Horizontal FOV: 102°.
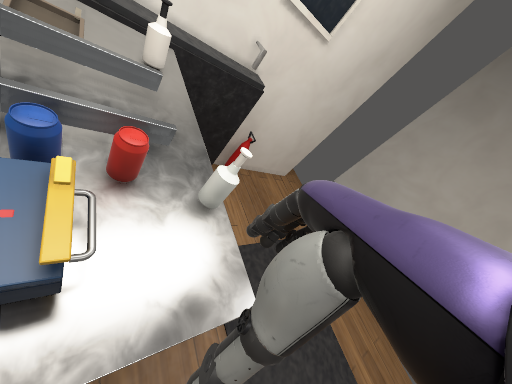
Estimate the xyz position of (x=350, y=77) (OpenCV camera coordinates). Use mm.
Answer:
(758, -918, 1681)

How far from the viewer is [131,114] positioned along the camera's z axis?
0.43 meters

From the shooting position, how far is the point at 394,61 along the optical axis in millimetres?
1705

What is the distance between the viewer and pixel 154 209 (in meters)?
0.43

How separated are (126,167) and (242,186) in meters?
1.66

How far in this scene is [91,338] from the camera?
27.2 centimetres

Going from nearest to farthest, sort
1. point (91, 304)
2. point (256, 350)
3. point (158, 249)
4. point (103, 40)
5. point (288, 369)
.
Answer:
point (256, 350) < point (91, 304) < point (158, 249) < point (103, 40) < point (288, 369)

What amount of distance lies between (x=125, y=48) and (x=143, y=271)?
747mm

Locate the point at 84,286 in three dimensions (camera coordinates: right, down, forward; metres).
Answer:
(-0.243, 0.134, 0.297)

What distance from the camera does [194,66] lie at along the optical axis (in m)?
1.06

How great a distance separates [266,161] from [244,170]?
258 mm

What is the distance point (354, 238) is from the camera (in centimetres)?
11.3

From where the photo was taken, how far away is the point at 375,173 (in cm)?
318.3

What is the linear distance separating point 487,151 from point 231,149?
285.0 cm

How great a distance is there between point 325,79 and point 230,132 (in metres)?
0.84

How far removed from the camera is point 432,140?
270.7 centimetres

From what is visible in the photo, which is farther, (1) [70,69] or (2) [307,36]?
(2) [307,36]

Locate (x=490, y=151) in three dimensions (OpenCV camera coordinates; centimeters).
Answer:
(260.7, -45.0, 233.0)

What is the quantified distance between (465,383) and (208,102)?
1.38m

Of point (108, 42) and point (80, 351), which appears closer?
point (80, 351)

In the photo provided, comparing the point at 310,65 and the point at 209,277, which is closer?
the point at 209,277

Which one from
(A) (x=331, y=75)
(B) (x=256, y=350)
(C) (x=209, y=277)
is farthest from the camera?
(A) (x=331, y=75)

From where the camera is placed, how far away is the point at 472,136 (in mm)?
2441
